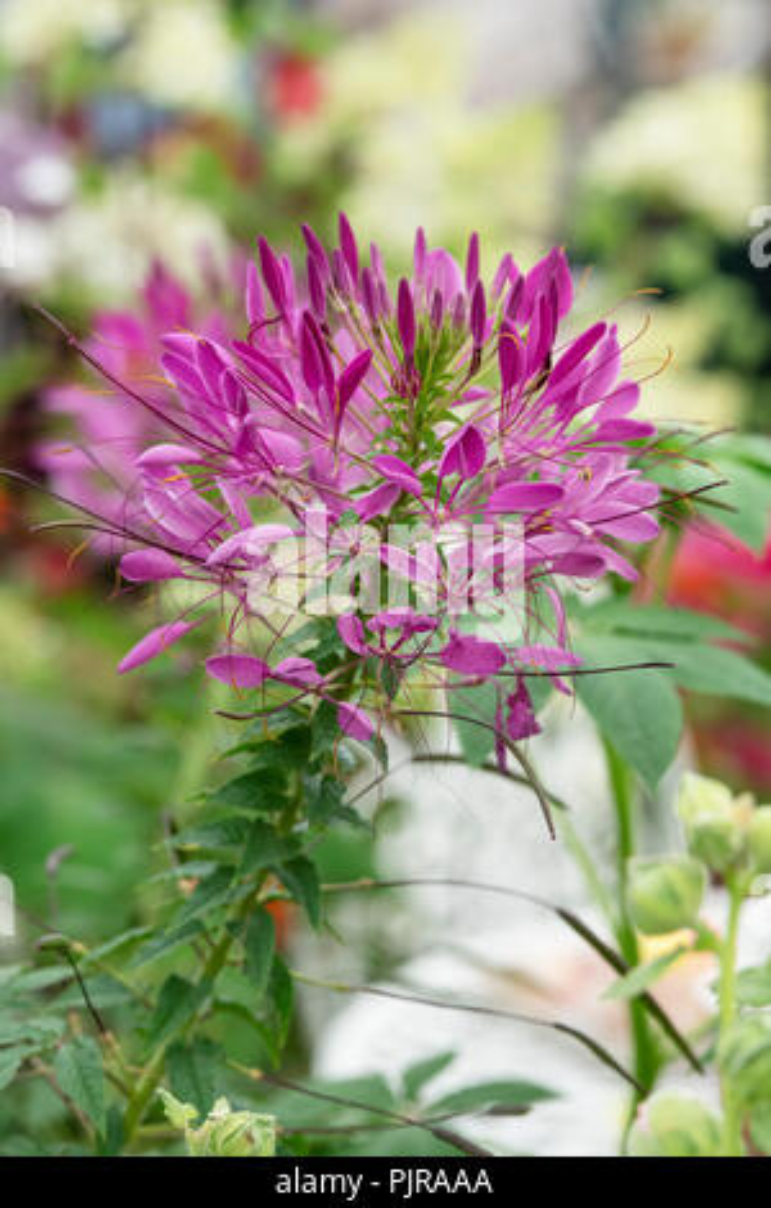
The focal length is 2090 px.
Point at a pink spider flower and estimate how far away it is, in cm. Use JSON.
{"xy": [379, 463], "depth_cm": 41.4}
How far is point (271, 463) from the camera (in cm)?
43.3
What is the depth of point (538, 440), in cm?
43.9
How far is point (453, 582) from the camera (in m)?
0.430
